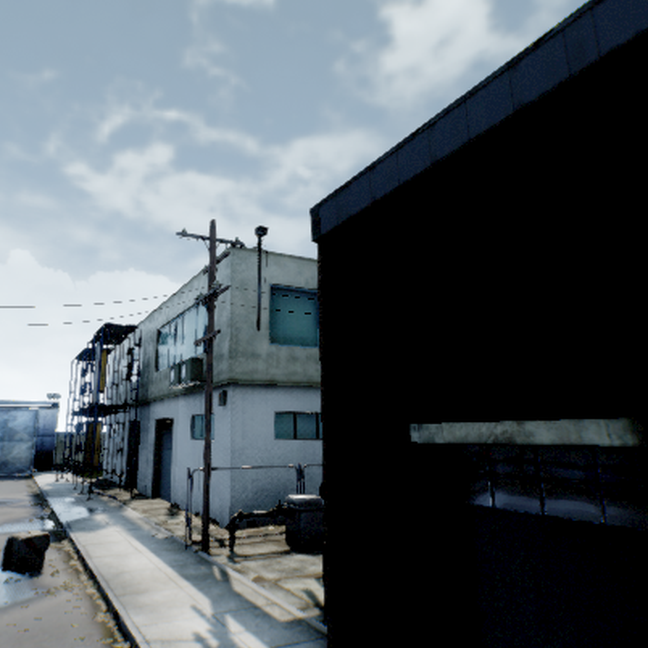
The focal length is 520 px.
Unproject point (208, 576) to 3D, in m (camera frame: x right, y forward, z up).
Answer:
(-2.70, 11.88, -5.79)

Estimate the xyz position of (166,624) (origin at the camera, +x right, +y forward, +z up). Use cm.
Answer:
(-274, 883, -516)

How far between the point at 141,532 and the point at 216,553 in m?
4.25

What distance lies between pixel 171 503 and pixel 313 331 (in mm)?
10323

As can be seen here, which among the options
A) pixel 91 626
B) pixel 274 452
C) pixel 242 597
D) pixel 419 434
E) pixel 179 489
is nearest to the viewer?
pixel 419 434

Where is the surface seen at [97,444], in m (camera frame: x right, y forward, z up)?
(-11.71, 25.70, -6.16)

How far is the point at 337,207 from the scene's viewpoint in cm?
610

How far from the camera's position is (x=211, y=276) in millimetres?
16153

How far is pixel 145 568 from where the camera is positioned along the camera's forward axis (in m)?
12.5

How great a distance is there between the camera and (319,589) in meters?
11.1

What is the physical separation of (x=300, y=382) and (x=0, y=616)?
38.6 feet

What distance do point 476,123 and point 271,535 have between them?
49.9 feet

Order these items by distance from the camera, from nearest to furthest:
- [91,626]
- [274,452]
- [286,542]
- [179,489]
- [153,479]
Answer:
1. [91,626]
2. [286,542]
3. [274,452]
4. [179,489]
5. [153,479]

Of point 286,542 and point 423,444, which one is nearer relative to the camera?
point 423,444

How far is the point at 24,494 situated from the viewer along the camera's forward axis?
29.1 m

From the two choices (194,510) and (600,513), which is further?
(194,510)

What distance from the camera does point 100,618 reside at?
955cm

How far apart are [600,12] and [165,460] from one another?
84.5ft

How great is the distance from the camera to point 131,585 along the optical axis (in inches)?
433

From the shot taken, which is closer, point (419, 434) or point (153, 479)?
point (419, 434)

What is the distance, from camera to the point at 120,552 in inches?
555

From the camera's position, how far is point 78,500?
24881 mm

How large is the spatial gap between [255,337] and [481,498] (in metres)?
13.3
